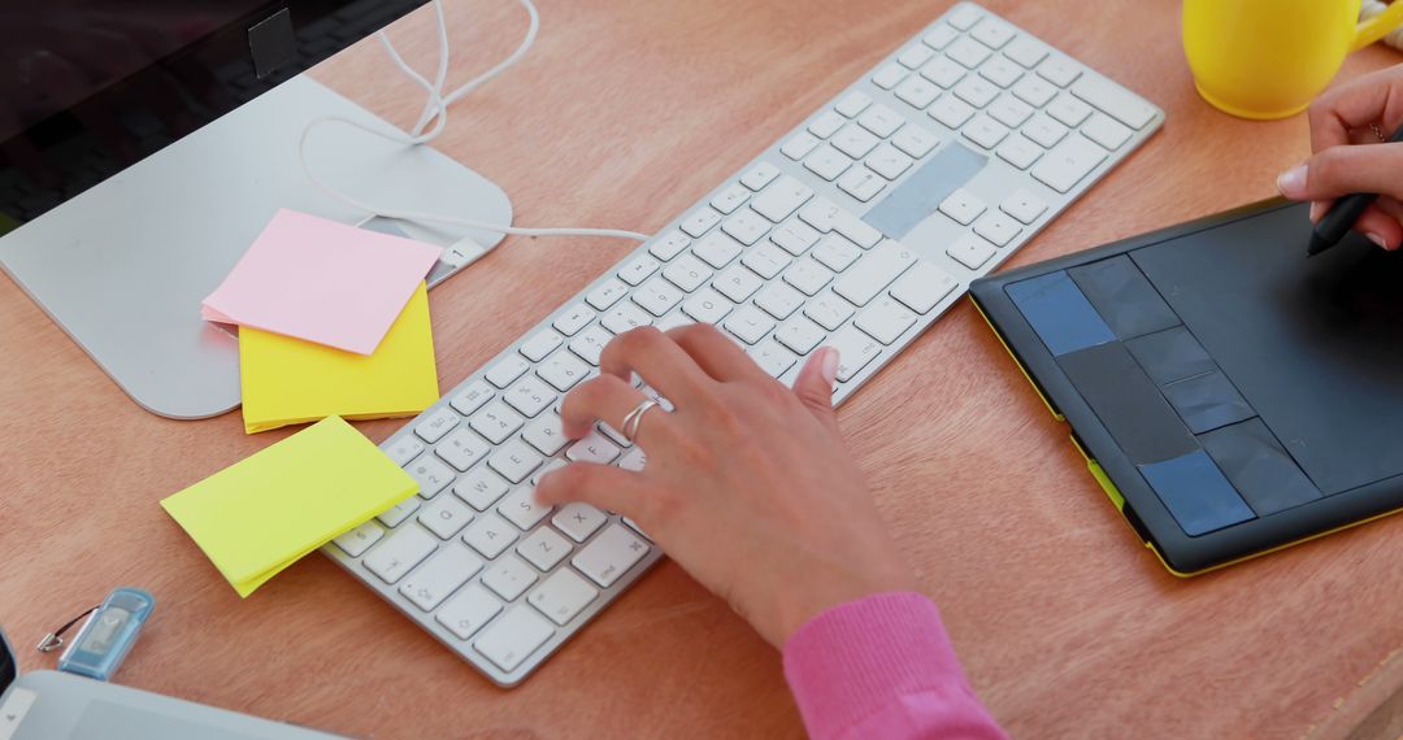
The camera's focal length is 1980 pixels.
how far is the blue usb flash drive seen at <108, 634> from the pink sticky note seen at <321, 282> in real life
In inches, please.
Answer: 7.9
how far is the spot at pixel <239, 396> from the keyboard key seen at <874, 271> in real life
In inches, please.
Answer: 11.5
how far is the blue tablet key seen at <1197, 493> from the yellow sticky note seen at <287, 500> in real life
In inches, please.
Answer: 14.8
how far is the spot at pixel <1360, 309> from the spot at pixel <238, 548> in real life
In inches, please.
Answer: 19.5
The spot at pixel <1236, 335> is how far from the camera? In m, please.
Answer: 0.865
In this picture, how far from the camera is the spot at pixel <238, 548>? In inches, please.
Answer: 32.0
